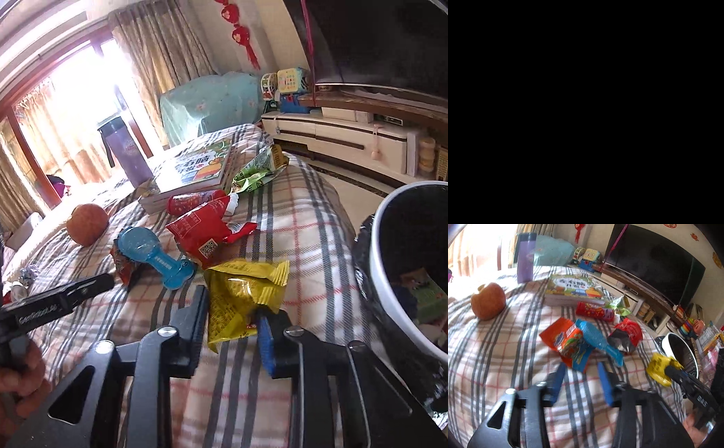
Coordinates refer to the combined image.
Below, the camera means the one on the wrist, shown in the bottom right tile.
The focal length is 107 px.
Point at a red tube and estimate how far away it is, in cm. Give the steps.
Position in the image: (595, 311)
Opposite edges: (576, 307), (614, 316)
Size in pixels = sqrt((614 - 576)**2 + (316 - 307)**2) = 39 px
Physical size ~ 9.1 cm
Depth = focal length * physical size / size in pixels = 107 * 9.1 / 39 = 25.0 cm
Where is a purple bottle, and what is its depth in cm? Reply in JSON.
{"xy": [525, 258], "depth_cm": 23.9}
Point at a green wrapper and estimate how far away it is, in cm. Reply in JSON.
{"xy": [619, 307], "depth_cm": 27.5}
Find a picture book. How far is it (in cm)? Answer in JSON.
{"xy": [573, 289], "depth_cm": 27.8}
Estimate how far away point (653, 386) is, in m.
0.16
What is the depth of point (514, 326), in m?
0.18
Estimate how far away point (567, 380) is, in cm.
14.1
